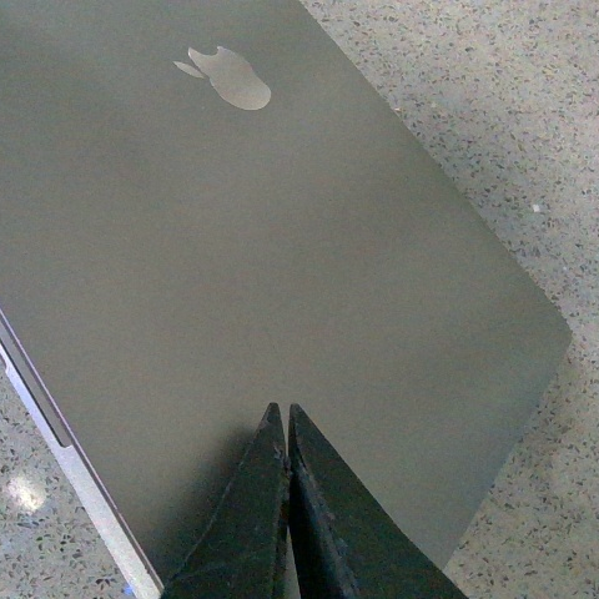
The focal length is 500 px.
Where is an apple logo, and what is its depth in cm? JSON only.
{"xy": [247, 84], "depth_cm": 16.0}
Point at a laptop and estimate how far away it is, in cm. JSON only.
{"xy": [189, 224], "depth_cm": 12.0}
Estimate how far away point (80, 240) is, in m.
0.10
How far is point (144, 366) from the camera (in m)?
0.10
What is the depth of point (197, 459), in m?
0.10
